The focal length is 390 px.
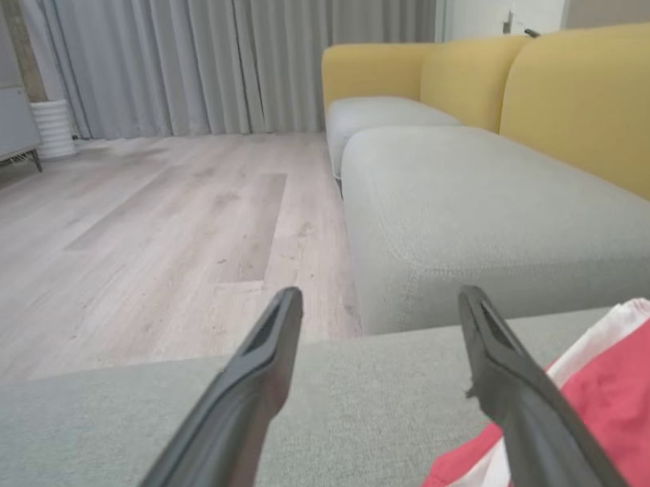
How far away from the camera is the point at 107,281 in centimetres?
123.7

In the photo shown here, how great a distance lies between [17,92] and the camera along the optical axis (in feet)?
7.574

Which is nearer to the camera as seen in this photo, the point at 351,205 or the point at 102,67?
the point at 351,205

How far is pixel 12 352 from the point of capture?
960 mm

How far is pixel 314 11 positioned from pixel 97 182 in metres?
2.050

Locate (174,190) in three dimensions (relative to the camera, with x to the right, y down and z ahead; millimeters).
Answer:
(-730, -255, 2051)

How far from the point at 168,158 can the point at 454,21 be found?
2152 millimetres

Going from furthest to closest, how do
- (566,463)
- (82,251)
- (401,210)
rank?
(82,251) → (401,210) → (566,463)

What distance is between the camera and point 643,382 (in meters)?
0.211

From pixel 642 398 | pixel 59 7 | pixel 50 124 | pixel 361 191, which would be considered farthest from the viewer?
pixel 59 7

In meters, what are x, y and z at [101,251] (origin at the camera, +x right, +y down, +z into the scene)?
(-0.759, 0.029, 1.444)

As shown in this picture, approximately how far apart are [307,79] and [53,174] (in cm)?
191.6

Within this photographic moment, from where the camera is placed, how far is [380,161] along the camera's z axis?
3.258 ft

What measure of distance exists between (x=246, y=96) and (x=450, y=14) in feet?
5.555

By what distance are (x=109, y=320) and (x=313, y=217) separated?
32.36 inches

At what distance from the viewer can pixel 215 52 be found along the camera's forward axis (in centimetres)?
323.7

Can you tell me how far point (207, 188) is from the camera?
2055 millimetres

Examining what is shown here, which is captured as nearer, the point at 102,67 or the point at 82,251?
the point at 82,251

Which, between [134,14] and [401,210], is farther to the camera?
[134,14]

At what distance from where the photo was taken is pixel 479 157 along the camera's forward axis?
926 mm

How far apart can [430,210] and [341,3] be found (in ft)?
10.069

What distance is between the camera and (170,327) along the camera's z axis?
1.002m

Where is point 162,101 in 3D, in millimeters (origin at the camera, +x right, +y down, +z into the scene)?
(-1284, -1129, 3372)
